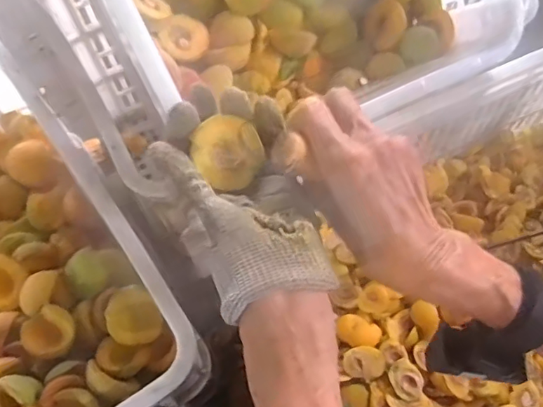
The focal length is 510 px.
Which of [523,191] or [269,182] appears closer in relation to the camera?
[269,182]

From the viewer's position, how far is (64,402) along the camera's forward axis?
1.571 feet

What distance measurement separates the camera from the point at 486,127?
592 millimetres

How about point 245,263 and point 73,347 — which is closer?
point 245,263

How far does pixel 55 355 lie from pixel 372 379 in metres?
0.306

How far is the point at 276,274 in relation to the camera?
0.948 feet

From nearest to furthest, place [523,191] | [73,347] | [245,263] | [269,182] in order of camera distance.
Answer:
[245,263], [269,182], [73,347], [523,191]

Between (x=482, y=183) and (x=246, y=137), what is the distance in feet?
1.194

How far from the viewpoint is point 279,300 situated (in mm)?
287

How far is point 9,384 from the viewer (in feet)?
1.565

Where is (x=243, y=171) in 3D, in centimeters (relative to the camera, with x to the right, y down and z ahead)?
(-1.6, -1.8, 34.2)

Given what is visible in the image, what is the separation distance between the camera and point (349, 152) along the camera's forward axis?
30.2 centimetres

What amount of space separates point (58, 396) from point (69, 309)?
85 millimetres

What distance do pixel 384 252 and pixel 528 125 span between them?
1.462 feet

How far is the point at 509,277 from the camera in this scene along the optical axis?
312 mm

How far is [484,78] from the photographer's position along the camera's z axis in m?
0.526

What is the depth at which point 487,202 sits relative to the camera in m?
0.593

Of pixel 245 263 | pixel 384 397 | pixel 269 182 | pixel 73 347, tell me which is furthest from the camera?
pixel 73 347

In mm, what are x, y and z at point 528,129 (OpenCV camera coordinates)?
(338, -95, 652)

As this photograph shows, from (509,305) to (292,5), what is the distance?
1.292 feet

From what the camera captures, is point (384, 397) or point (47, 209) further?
point (47, 209)

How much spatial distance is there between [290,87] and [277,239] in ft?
1.021

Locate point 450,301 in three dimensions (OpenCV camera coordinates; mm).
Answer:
(114, 63, 308)
